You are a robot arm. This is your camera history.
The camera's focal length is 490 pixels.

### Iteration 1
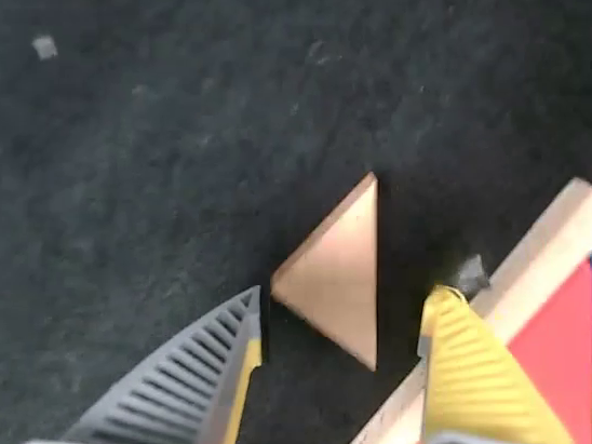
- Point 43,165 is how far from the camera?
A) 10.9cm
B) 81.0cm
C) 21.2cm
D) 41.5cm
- A
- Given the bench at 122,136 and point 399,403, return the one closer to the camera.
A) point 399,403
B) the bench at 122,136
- B
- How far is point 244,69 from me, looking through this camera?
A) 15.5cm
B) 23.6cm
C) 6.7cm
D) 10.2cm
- D
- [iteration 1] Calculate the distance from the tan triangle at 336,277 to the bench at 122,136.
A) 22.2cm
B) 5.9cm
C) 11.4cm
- B

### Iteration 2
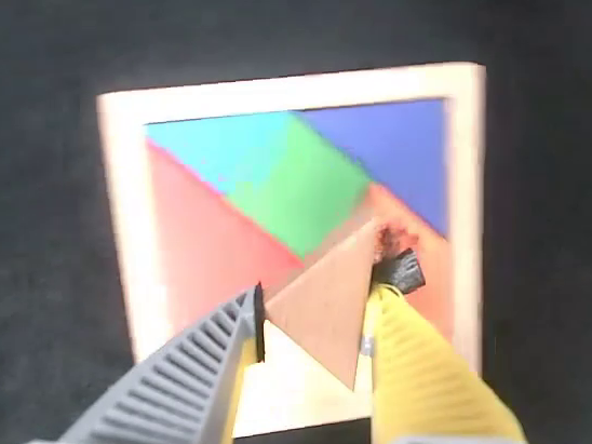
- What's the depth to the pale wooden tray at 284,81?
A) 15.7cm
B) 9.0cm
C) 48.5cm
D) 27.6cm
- A
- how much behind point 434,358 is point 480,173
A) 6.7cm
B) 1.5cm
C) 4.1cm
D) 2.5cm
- A
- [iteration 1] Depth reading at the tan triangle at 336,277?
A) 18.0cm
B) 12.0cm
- B
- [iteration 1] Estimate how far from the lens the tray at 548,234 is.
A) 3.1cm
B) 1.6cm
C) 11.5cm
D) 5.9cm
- C

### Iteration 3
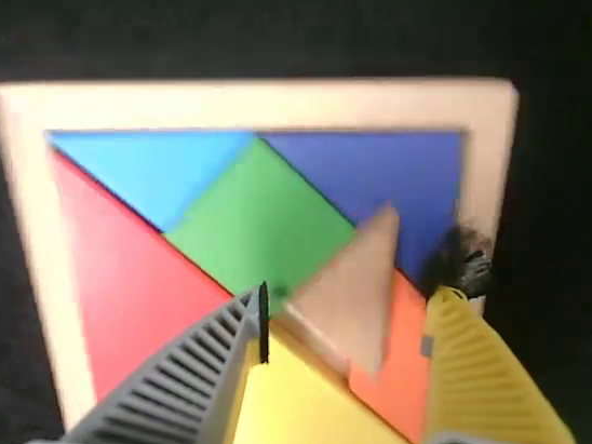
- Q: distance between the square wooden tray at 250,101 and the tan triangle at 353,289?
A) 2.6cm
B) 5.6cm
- B
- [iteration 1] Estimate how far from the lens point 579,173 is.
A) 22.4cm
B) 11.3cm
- B
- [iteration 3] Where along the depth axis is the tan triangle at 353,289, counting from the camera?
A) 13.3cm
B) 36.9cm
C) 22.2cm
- A
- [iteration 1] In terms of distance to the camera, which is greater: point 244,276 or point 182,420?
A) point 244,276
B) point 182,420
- A
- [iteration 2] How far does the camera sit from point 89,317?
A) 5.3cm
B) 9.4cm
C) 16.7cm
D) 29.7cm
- C
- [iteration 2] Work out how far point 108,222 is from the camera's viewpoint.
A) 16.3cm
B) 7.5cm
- A
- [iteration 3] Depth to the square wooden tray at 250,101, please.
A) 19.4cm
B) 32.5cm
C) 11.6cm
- C
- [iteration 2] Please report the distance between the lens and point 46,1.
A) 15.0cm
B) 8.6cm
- A
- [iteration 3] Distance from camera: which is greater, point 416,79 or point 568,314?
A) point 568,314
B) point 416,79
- A
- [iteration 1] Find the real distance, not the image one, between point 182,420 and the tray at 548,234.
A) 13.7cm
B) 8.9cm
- B
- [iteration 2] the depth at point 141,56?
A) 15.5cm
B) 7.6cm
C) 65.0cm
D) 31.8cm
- A
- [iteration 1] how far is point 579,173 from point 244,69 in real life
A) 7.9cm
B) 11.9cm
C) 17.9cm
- A
